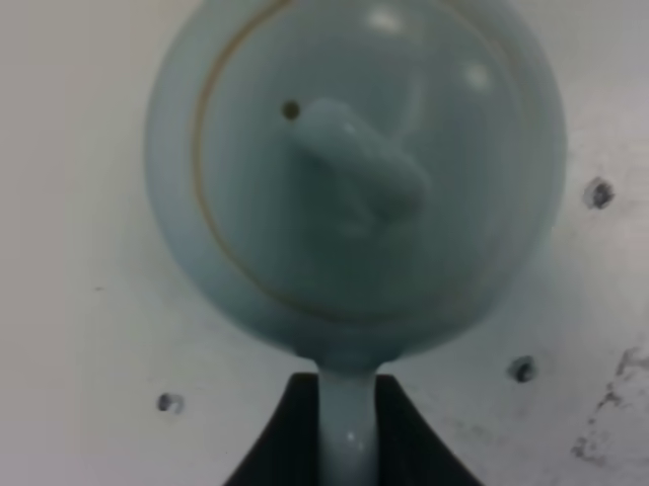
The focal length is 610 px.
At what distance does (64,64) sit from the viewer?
242 mm

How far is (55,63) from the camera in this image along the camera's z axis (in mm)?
243
